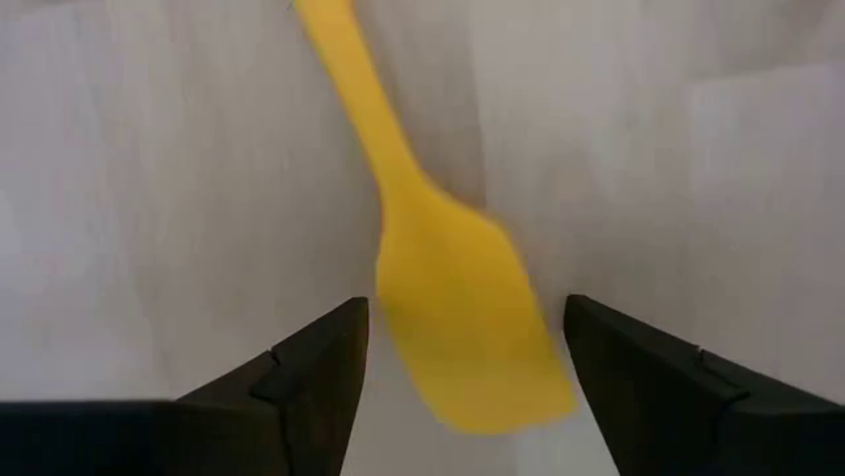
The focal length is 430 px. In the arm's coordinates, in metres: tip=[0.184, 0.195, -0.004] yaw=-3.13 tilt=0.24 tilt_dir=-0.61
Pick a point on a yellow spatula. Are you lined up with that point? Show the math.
Yellow spatula: at (449, 311)
Where the gripper would land: (467, 309)
Gap right in the picture ≈ -0.005 m
Gap up in the picture ≈ -0.001 m
Picture right, in the arm's axes = (cos(yaw), sin(yaw)) = (cos(-3.13), sin(-3.13)) = (-1.000, -0.012)
Picture up, in the arm's axes = (-sin(yaw), cos(yaw)) = (0.012, -1.000)
Move = gap right × picture right + gap up × picture up = -0.005 × (-1.000, -0.012) + (-0.001) × (0.012, -1.000) = (0.005, 0.001) m
Target = tip + move = (0.184, 0.195) + (0.005, 0.001) = (0.189, 0.196) m
Length of the move = √(0.005² + 0.001²) = 0.005 m
Lined up (within 0.02 m)? 0.005 < 0.02, so yes
